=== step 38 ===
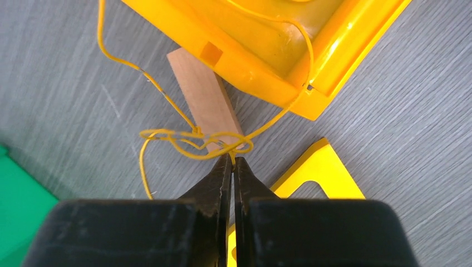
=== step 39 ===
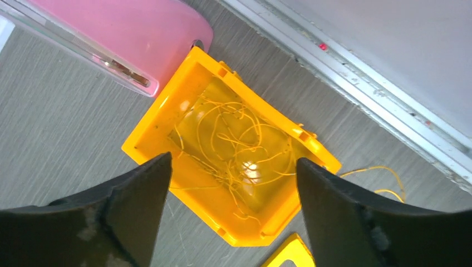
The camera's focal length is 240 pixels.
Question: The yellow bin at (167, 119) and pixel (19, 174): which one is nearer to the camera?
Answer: The yellow bin at (167, 119).

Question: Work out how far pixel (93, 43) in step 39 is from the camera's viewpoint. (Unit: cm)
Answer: Approx. 15.5 centimeters.

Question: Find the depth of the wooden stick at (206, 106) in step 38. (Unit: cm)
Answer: Approx. 16.2 centimeters.

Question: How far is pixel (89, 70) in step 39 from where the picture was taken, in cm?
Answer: Approx. 31.2 centimeters.

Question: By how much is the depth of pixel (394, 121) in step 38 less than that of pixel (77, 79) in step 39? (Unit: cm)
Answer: 16.1 centimeters.

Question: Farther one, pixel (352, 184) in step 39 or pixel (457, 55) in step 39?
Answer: Pixel (457, 55) in step 39.

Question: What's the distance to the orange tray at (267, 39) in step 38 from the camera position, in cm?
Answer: Approx. 15.4 centimeters.

